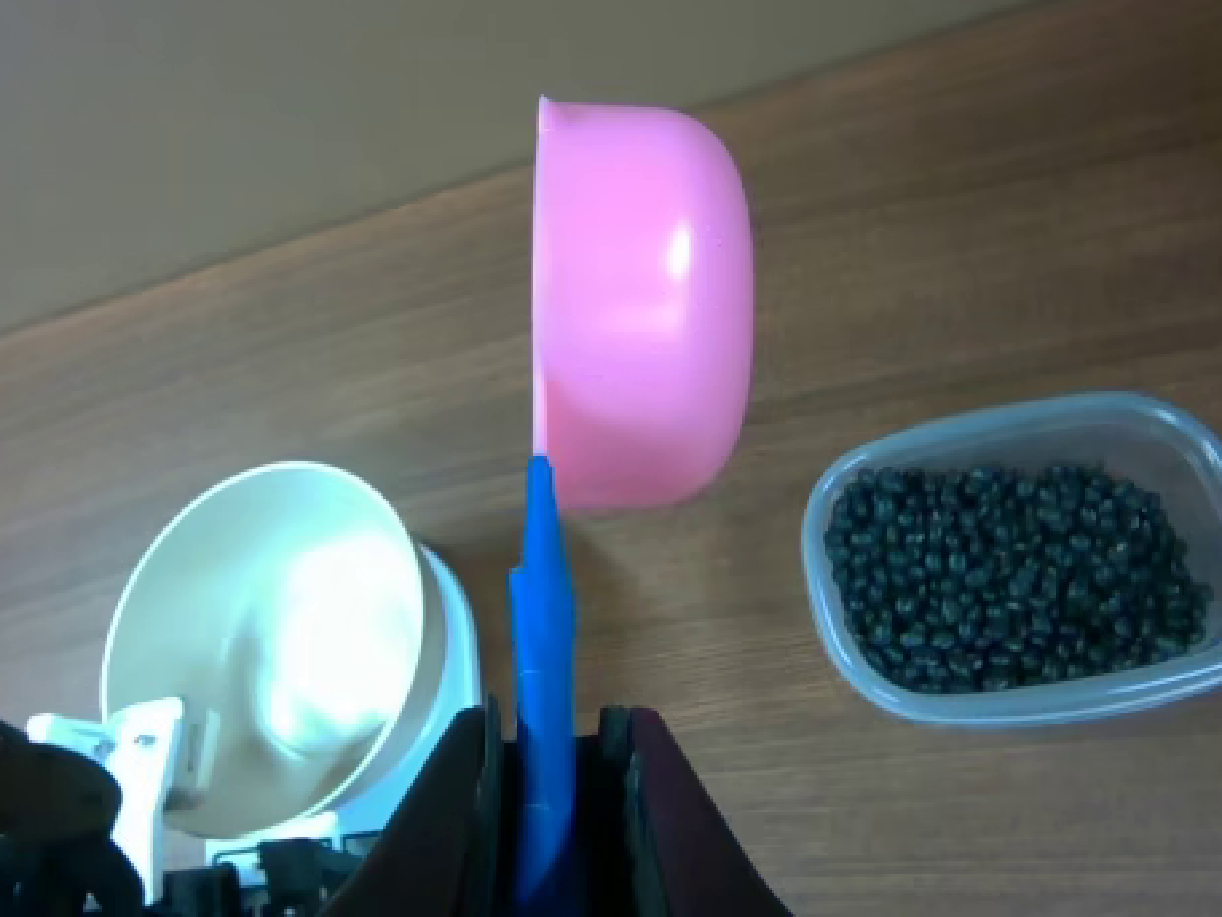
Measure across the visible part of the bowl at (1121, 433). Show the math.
True span: about 12.3 cm
Edge pixels: (1018, 406), (1070, 721)
Span in pixels = sqrt((1070 - 1018)^2 + (721 - 406)^2) = 319 px
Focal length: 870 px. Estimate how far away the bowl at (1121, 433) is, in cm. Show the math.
Depth = focal length * true span / span in pixels = 870 * 12.3 / 319 = 33.5 cm
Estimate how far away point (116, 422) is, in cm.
62.3
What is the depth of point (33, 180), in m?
0.578
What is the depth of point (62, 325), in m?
0.689
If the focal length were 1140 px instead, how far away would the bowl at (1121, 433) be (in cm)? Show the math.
Depth = focal length * true span / span in pixels = 1140 * 12.3 / 319 = 44.0 cm
